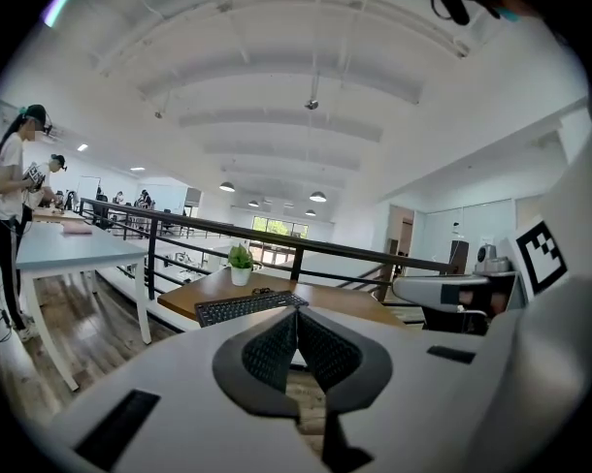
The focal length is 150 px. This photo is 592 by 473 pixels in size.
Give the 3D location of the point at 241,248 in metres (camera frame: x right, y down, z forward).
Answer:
(-0.279, 0.062, 0.717)

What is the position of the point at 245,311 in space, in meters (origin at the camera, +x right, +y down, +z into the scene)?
(-0.172, 0.254, 0.448)

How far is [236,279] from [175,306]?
1.053 ft

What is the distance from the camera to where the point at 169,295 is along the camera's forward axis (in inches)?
16.81

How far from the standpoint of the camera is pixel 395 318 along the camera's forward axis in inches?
23.18

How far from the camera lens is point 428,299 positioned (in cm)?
10.6

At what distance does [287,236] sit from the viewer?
1.036 metres

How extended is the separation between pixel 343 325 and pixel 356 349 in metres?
0.021

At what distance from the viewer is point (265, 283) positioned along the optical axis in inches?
32.03

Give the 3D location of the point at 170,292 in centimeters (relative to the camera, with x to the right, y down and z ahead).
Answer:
(-48.9, 21.7, 44.8)

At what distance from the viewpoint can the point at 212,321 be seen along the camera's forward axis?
35.3 cm

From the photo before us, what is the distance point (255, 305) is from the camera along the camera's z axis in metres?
0.500

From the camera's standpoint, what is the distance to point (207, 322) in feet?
1.121

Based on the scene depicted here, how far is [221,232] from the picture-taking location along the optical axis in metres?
1.052

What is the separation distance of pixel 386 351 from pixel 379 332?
0.012m
